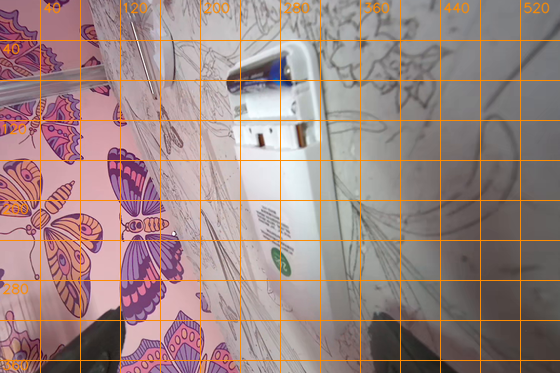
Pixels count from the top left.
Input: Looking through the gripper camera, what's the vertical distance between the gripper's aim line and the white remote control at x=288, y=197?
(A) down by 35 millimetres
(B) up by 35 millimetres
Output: B
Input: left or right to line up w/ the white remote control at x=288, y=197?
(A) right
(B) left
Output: A
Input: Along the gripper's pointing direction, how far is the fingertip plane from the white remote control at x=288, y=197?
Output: 31 millimetres
